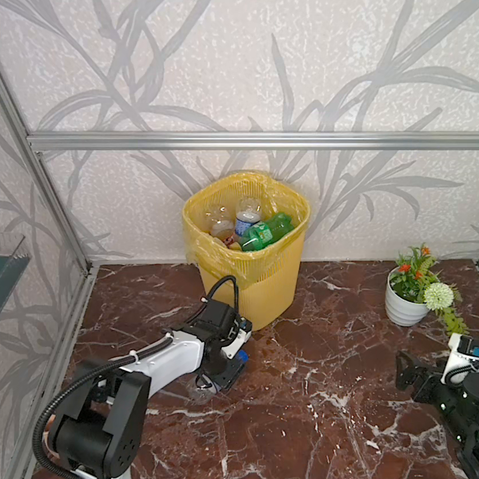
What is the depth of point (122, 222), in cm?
115.5
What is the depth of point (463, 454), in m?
0.646
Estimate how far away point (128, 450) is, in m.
0.506
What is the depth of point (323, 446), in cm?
89.0
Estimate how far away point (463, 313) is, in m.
1.119
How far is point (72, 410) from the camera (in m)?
0.504
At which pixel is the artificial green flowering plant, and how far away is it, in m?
(416, 279), 0.991 m
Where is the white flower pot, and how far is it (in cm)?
(405, 312), 102.9 cm
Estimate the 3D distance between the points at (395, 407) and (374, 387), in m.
0.063
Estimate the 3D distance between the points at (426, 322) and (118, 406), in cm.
83.7
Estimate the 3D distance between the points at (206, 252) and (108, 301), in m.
0.423
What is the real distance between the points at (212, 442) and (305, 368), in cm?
27.5
